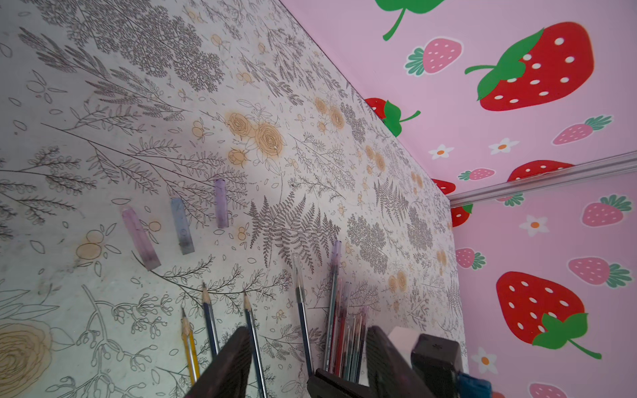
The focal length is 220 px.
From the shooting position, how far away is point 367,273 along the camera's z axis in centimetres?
36.6

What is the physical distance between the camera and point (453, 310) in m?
0.60

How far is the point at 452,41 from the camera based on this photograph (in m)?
0.42

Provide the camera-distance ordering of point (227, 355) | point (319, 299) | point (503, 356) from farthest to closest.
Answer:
point (503, 356) > point (319, 299) > point (227, 355)

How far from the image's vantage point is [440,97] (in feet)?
1.66

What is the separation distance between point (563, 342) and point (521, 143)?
455mm

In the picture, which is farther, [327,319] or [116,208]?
[327,319]

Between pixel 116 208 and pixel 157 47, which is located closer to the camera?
pixel 116 208

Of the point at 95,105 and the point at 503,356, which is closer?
the point at 95,105

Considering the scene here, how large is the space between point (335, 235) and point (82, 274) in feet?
0.86

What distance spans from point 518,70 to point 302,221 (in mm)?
495

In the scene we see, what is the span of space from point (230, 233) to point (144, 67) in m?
0.16

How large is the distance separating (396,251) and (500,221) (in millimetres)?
489

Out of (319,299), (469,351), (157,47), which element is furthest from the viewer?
(469,351)

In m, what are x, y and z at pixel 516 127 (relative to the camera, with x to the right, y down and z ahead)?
(0.464, -0.156, 0.550)

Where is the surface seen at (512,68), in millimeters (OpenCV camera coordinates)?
(364, -229, 444)

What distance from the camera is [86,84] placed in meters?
0.17

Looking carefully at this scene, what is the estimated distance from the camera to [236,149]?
9.74 inches

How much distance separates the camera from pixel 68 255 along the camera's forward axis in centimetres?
14.1

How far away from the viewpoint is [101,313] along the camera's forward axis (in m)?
0.14

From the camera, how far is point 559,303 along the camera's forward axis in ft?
1.86

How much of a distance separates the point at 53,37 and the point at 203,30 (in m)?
0.13

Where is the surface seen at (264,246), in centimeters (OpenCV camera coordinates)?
(-6.1, 5.0, 24.4)
